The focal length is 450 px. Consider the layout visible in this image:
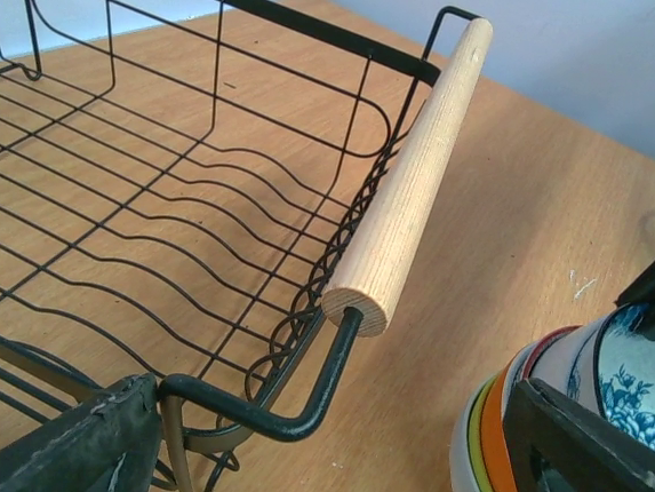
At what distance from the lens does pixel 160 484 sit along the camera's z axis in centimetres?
24.0

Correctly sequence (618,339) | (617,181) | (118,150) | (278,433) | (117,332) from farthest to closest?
(617,181), (118,150), (117,332), (618,339), (278,433)

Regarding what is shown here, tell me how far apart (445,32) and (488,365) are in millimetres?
637

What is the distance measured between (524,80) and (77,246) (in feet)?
2.325

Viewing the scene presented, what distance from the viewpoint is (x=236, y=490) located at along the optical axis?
0.819 ft

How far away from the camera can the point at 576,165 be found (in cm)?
59.7

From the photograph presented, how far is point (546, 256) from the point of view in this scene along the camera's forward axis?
449mm

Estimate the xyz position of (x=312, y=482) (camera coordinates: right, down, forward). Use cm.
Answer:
(-0.9, 13.8, 26.1)

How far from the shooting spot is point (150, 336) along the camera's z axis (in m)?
0.299

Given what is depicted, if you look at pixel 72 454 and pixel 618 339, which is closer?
pixel 72 454

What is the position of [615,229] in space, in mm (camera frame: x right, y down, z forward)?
(332, -19, 509)

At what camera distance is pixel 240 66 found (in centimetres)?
59.2

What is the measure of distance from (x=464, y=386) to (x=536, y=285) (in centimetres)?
14.7

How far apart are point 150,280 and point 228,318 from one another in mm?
65

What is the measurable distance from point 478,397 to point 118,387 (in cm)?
20.9

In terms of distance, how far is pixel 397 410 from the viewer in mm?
303

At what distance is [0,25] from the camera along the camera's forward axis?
1.559ft

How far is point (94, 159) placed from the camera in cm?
40.2

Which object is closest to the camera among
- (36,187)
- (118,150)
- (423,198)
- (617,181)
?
(423,198)

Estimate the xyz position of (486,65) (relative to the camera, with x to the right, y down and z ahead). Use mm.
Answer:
(273, -310, 762)

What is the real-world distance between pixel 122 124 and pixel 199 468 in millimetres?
344

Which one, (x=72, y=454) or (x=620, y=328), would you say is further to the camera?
(x=620, y=328)
